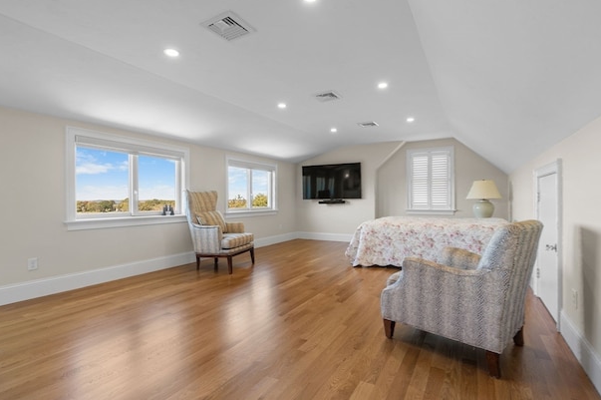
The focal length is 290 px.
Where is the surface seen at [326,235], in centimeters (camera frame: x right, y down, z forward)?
(69, 95, 773)

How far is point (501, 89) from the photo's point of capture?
2.22 meters

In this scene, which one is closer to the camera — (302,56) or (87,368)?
(87,368)

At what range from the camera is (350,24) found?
7.37ft

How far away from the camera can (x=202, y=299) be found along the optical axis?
3.28 meters

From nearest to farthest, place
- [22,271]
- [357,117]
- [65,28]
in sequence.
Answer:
[65,28]
[22,271]
[357,117]

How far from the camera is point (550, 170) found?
2518mm

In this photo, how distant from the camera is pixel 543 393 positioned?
1613mm

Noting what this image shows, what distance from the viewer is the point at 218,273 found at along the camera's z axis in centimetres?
443

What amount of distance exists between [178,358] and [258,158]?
5.28 meters

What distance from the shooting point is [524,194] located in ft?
12.8

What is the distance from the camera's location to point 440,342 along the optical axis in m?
2.25

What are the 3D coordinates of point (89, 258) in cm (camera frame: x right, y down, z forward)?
(-278, 77, 391)

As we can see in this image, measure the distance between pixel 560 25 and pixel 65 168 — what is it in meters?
4.75

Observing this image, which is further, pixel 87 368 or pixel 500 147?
pixel 500 147

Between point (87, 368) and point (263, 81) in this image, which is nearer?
point (87, 368)

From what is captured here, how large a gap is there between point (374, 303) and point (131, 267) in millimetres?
3512

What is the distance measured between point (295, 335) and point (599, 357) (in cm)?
191

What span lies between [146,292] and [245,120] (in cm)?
287

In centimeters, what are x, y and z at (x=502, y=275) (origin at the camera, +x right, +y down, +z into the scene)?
(121, 45, 172)

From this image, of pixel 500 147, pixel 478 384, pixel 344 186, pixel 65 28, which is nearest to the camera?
pixel 478 384

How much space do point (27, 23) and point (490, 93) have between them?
367 cm

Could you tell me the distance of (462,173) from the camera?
6383mm
